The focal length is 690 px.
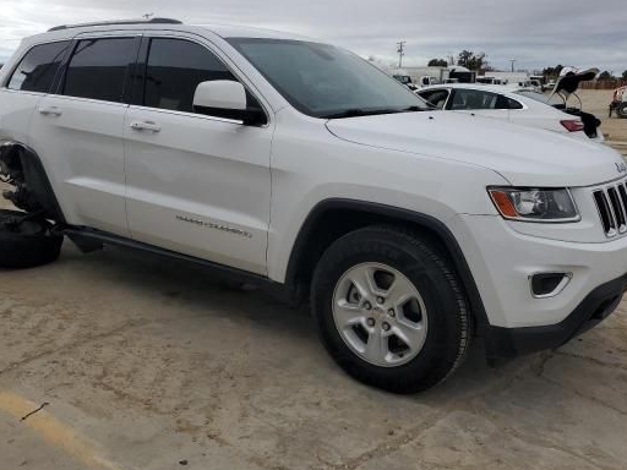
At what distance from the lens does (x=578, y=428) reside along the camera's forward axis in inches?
129

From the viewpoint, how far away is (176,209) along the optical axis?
13.8 feet

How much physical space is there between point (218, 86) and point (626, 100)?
1333 inches

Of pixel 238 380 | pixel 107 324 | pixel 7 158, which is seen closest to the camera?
pixel 238 380

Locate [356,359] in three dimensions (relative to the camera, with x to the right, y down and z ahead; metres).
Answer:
(0.22, 0.64, 3.55)

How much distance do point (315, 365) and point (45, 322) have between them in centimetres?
179

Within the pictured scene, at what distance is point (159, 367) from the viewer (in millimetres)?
3779

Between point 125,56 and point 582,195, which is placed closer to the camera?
point 582,195

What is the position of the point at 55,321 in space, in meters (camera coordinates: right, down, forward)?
(-1.65, 0.55, 4.39)

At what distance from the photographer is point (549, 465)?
2960 mm

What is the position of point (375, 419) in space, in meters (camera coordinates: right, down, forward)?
(0.29, 0.87, 3.29)

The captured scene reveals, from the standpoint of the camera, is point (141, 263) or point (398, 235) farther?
point (141, 263)

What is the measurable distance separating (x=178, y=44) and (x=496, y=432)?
2.99m

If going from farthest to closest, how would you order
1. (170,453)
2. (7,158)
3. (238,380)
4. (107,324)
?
(7,158) → (107,324) → (238,380) → (170,453)

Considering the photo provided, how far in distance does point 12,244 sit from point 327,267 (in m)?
2.89

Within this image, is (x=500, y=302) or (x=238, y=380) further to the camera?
(x=238, y=380)

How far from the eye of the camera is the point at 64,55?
5115 mm

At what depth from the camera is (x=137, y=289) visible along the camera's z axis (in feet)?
16.6

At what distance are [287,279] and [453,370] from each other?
3.39ft

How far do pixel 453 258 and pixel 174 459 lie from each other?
4.98ft

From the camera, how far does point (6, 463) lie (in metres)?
2.84

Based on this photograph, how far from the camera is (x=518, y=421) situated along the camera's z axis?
131 inches

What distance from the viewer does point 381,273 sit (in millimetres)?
3470
